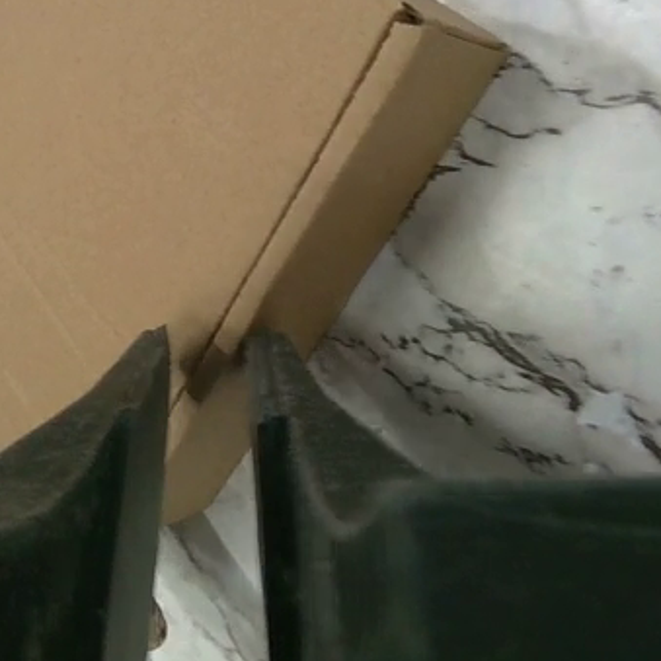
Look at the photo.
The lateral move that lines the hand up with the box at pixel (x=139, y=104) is 1.4 cm left.
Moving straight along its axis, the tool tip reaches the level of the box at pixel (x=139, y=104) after 4.3 cm.
